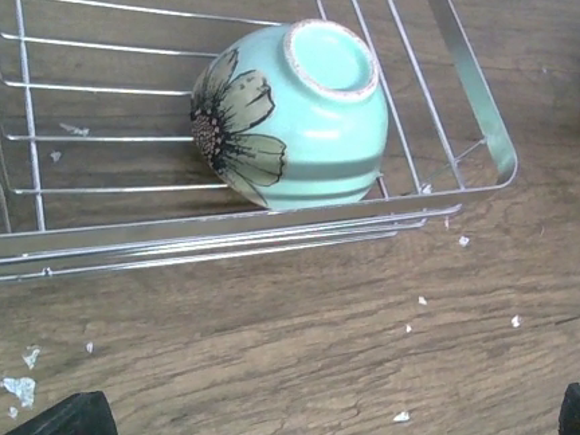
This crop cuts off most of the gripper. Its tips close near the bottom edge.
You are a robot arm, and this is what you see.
Q: How much should the hand move in the plane normal to the approach direction to point right at the small mint-green bowl near (290, 105)?
A: left by 2.2 cm and up by 1.8 cm
Q: From the camera, how far is the rack near (49, 164)?
A: about 27.9 cm
Q: What side-to-side motion aligns the claw with the rack near (49, 164)?
A: left by 15.2 cm
Q: How much farther forward along the gripper's axis is the small mint-green bowl near (290, 105) than the fingertips?
A: about 19.0 cm
